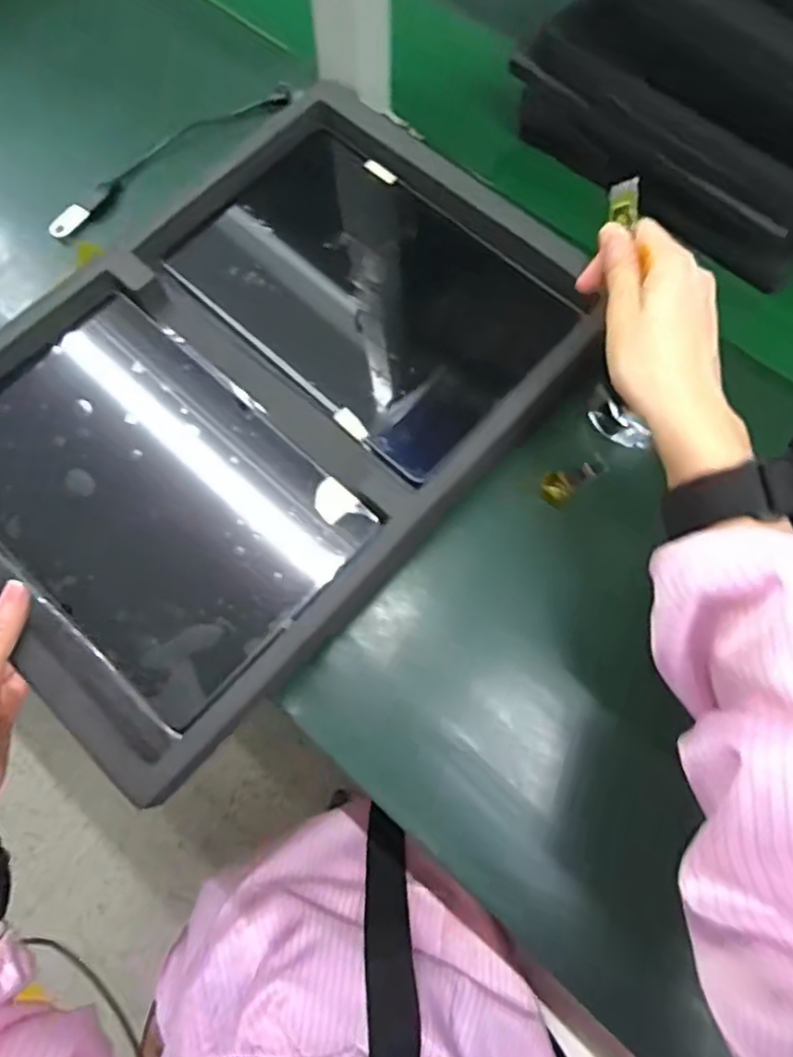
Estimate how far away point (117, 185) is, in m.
0.490
